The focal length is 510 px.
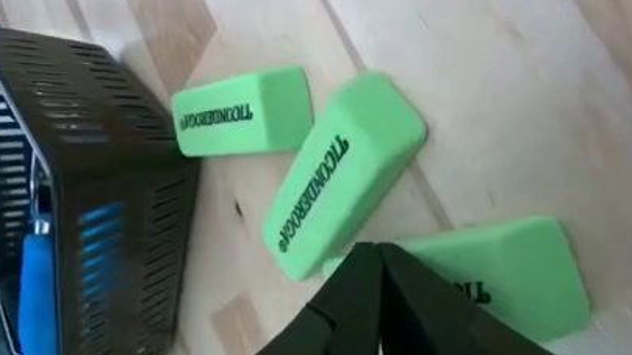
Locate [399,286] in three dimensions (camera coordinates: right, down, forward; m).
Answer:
(0.014, 0.018, 0.082)

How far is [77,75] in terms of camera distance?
8.21 inches

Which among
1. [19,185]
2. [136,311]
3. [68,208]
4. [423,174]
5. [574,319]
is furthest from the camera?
[19,185]

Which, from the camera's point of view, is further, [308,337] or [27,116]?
[27,116]

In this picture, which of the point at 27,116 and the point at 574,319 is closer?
the point at 574,319

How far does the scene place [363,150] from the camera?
116mm

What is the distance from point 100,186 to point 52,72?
2.39 inches

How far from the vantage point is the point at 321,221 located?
0.433 feet

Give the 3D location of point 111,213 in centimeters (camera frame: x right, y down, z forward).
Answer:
(-7.3, 1.3, 18.4)

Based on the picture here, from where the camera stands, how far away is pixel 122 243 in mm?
196

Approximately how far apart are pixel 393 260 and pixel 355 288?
0.047 feet

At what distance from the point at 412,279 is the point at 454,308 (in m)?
0.01

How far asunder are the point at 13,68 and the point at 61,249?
72mm

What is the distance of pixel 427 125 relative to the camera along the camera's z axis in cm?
11.7

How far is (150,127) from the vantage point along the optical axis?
0.20 metres

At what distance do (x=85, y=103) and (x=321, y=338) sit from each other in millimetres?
163

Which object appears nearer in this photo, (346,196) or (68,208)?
(346,196)

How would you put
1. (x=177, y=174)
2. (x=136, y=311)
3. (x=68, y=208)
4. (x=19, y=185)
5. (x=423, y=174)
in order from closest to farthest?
(x=423, y=174) → (x=68, y=208) → (x=177, y=174) → (x=136, y=311) → (x=19, y=185)

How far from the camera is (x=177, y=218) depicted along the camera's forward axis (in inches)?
8.38

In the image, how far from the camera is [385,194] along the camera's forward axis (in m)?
0.13

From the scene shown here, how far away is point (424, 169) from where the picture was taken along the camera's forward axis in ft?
0.40

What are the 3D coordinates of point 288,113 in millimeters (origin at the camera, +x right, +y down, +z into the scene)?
(-8, -18, 146)

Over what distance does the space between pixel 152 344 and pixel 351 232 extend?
0.529ft
